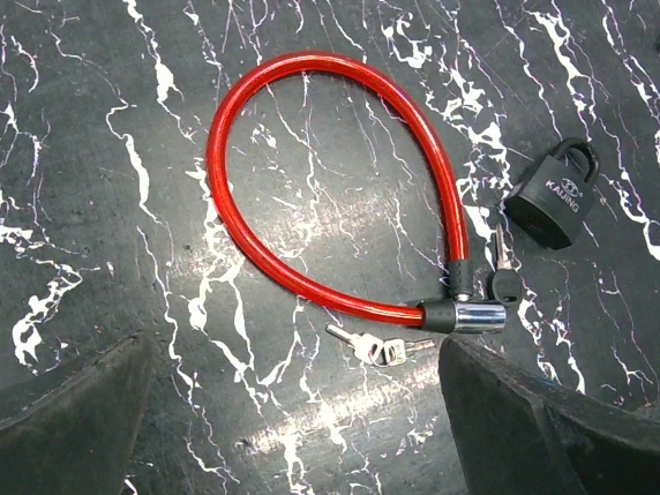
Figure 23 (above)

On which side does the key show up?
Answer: right
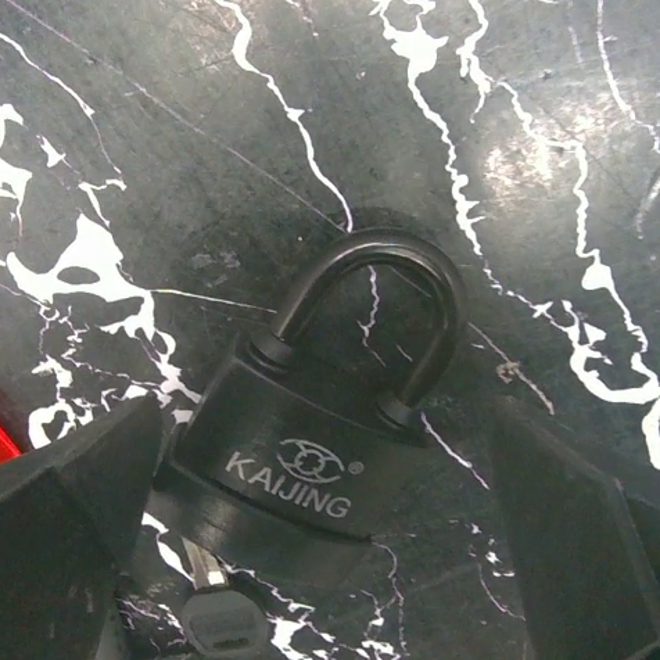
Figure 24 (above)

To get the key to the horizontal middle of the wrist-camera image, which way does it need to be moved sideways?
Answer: right
